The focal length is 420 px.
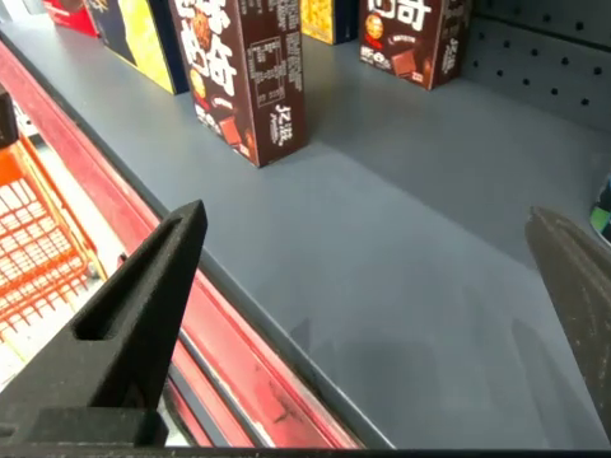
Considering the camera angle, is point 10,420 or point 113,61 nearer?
point 10,420

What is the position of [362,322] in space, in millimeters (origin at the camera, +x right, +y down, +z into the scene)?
(28, 46, 203)

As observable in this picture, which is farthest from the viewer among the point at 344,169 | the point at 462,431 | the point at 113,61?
the point at 113,61

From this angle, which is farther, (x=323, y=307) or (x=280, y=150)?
(x=280, y=150)

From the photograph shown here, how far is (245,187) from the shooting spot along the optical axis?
284 mm

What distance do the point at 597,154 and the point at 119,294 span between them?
338 mm

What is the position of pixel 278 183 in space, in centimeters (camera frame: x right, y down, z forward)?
(-1.8, -3.0, 28.5)

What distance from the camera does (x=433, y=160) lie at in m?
0.293

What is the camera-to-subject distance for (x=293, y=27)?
0.886 ft

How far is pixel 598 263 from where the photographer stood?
0.298 ft

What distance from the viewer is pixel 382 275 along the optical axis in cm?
22.3

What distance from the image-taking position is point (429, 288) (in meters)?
0.217

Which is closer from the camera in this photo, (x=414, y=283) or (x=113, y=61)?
(x=414, y=283)

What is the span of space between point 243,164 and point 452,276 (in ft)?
0.549

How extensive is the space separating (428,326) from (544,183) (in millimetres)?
149

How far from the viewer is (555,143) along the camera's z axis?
0.306 m

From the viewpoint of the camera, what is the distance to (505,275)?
8.52 inches

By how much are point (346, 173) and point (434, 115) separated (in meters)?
0.122

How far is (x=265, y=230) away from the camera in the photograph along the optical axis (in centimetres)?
25.3

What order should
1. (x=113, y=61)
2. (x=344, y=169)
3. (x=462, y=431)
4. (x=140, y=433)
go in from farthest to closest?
(x=113, y=61) > (x=344, y=169) > (x=462, y=431) > (x=140, y=433)

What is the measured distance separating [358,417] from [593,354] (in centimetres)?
10.9

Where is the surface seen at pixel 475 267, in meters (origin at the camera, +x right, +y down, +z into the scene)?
(0.094, 0.022, 0.223)

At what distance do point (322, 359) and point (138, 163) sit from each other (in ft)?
0.675
